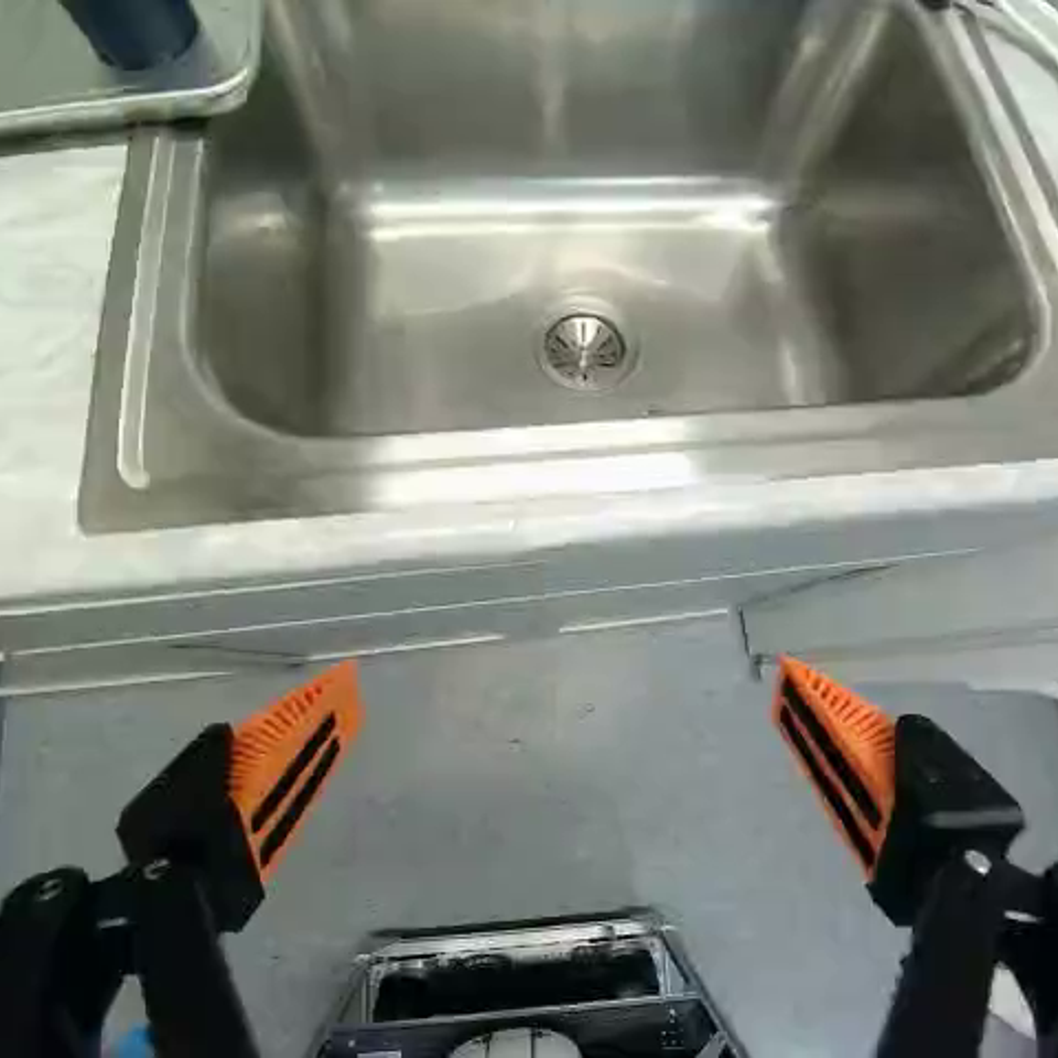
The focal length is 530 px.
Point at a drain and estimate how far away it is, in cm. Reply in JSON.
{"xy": [583, 353], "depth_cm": 53.5}
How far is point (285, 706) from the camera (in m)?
0.147
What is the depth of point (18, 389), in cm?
27.7
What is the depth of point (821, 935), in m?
1.016
